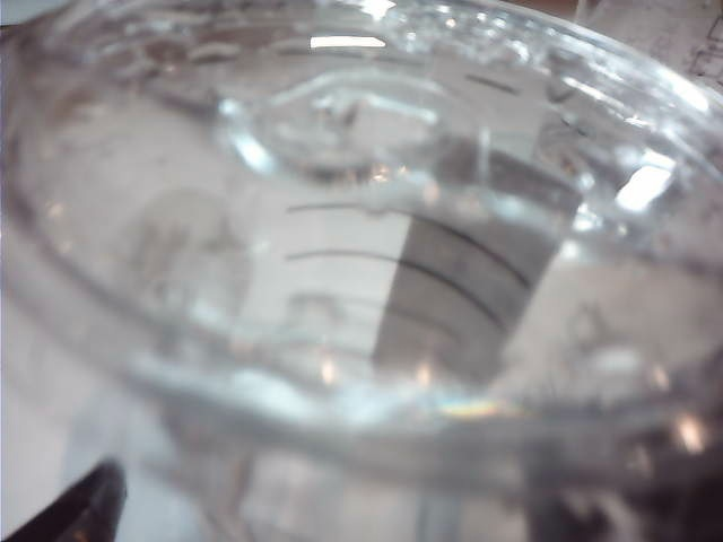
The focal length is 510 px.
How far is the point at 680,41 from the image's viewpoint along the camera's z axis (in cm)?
17.5

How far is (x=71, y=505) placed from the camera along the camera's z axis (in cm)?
8.1

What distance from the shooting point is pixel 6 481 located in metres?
0.12

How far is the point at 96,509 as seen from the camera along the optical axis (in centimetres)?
8.1
